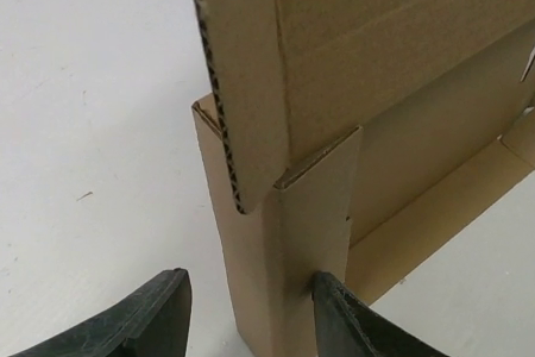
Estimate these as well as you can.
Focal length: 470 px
In this image, the box at (395, 76) sits on the gripper's right.
